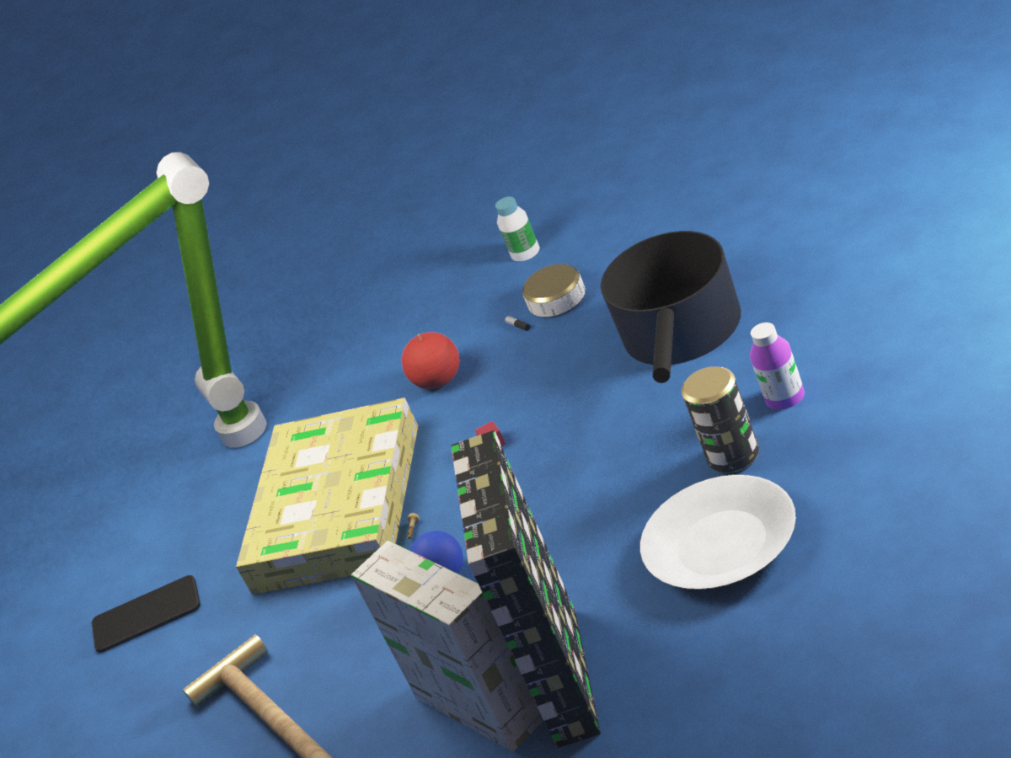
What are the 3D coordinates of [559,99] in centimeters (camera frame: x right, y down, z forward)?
(8.8, -45.4, 340.2)

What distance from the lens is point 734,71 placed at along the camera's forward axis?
3286 millimetres

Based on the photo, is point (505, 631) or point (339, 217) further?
point (339, 217)

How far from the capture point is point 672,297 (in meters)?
2.866

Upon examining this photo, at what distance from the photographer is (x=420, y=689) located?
2.397m

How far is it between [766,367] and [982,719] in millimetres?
596

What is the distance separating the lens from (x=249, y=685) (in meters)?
2.510

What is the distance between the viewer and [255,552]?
2658 millimetres

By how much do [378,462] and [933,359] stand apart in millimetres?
718

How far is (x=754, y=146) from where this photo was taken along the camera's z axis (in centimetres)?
309.9

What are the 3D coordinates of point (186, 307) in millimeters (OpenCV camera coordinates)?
(-501, -112, 3291)

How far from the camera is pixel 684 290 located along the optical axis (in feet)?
9.417

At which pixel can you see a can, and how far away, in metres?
[720,419], 2.495 metres

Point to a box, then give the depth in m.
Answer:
(447, 643), 2.235 m

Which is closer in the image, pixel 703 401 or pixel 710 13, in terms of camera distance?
pixel 703 401

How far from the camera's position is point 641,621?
2.404 meters

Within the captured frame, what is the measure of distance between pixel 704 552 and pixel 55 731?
842 mm

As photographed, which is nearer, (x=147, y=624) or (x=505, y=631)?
(x=505, y=631)

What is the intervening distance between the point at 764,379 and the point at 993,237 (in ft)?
1.300
